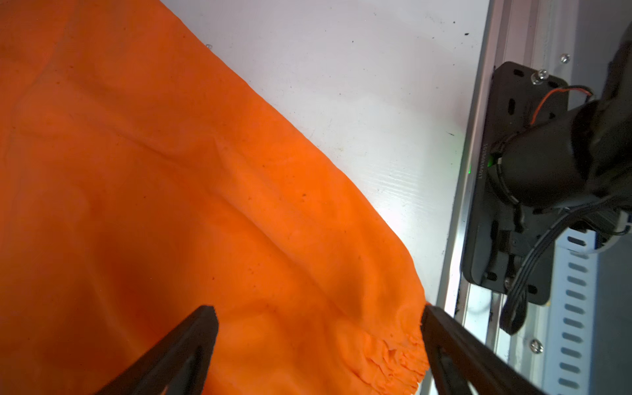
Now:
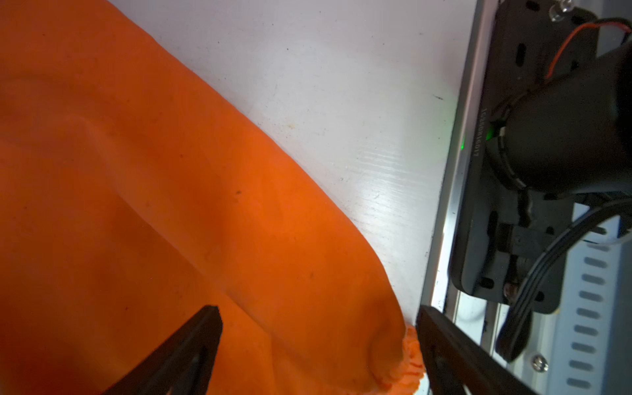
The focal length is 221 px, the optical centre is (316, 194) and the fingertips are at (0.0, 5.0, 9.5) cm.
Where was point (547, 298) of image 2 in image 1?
[539, 291]
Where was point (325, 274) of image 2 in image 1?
[368, 258]
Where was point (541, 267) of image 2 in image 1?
[531, 260]
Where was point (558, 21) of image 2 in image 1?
[538, 84]
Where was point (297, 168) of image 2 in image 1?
[345, 179]
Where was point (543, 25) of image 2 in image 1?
[527, 87]
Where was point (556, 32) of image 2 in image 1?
[537, 92]
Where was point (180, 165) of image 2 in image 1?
[261, 172]
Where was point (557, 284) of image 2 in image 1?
[547, 282]
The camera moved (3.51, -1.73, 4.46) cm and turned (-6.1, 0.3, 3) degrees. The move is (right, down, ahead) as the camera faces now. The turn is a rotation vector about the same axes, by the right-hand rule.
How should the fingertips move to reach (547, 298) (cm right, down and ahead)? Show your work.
Match in image 1: (539, 291)
Lens distortion: small
Corrected for the turn = (539, 291) rotated by (6.1, -0.3, -3) degrees = (533, 253)
Disparity in y = 253 − 298 = -45 px
Pixels from centre = 253 − 194 = 59 px
Depth = (focal length × move down − pixels from centre × move ahead) ÷ disparity = (221 × (-1.73) − 59 × 4.46) ÷ (-45) = (-382.33 − 263.14) ÷ (-45) = -645.47 ÷ (-45) = 14.3 cm
Right of the camera ≈ 15.0 cm
Down from the camera ≈ 6.3 cm
From the fingertips = (right, down, depth) − fingertips = (15.0, 6.3, 14.3) − (0.0, 5.0, 9.5) = (15.0, 1.3, 4.8) cm
Between the fingers? no
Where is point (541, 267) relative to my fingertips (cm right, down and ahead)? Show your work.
Match in image 1: (531, 260)
Lens distortion: small
Corrected for the turn = (531, 260) rotated by (6.1, -0.3, -3) degrees = (526, 224)
Disparity in y = 224 − 267 = -43 px
Pixels from centre = 224 − 194 = 30 px
Depth = (focal length × move down − pixels from centre × move ahead) ÷ disparity = (221 × (-1.73) − 30 × 4.46) ÷ (-43) = (-382.33 − 133.8) ÷ (-43) = -516.13 ÷ (-43) = 12.0 cm
Right of the camera ≈ 12.3 cm
Down from the camera ≈ 3.7 cm
From the fingertips = (right, down, depth) − fingertips = (12.3, 3.7, 12.0) − (0.0, 5.0, 9.5) = (12.3, -1.3, 2.5) cm
Between the fingers? no
